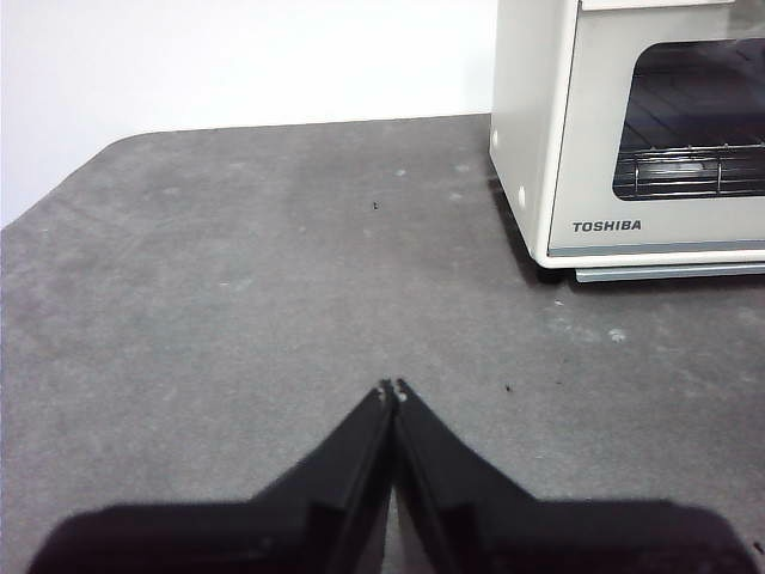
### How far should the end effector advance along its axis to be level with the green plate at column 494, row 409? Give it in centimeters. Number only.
can't see any green plate

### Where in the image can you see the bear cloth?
not in view

